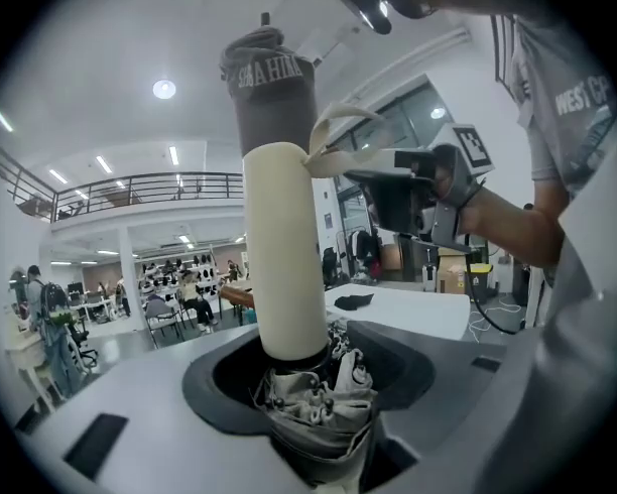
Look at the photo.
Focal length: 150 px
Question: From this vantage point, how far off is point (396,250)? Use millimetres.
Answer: Looks like 3387 millimetres.

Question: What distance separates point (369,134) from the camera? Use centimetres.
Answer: Somewhere near 349.2 centimetres.

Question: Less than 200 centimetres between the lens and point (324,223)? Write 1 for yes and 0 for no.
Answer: 0

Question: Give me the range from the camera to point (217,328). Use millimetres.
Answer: Roughly 2449 millimetres.

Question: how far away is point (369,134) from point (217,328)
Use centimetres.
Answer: Straight line: 587.5 centimetres.

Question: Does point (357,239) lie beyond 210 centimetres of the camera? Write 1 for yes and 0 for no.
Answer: 1

